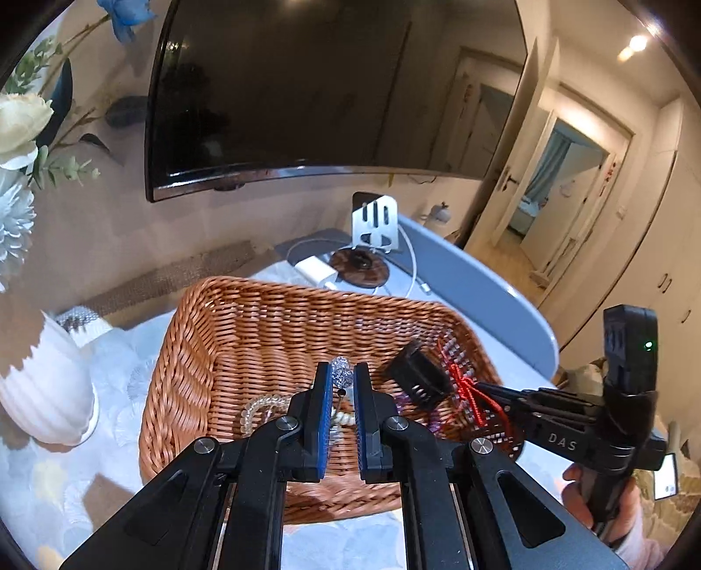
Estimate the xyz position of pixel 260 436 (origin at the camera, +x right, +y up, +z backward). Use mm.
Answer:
(-25, -40, -69)

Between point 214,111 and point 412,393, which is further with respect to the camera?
point 412,393

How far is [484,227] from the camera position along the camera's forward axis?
1.582m

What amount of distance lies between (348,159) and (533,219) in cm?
463.6

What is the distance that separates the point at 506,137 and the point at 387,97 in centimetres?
139.0

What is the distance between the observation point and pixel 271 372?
0.232 meters

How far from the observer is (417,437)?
0.228 feet

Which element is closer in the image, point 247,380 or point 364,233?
point 247,380

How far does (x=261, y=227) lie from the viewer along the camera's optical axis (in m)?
0.360

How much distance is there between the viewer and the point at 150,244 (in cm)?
23.5

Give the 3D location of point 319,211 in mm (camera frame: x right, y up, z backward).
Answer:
(-43, 148, -439)

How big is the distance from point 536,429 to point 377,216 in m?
0.322

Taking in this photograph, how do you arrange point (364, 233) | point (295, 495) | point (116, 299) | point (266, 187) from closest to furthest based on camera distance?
point (295, 495), point (116, 299), point (266, 187), point (364, 233)

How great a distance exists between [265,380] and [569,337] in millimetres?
2293

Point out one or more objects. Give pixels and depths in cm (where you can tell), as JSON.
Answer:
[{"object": "black watch", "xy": [419, 377], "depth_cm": 21.7}, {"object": "large dark screen", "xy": [307, 88], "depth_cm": 15.4}, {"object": "metal phone stand", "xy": [375, 222], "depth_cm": 36.6}, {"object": "white ribbed vase", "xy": [48, 390]}, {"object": "white charger", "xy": [313, 268], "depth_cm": 34.7}, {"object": "red cord bracelet", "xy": [467, 390]}]

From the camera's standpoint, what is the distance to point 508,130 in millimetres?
1056

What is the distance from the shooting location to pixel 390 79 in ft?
0.657

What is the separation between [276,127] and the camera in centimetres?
16.1
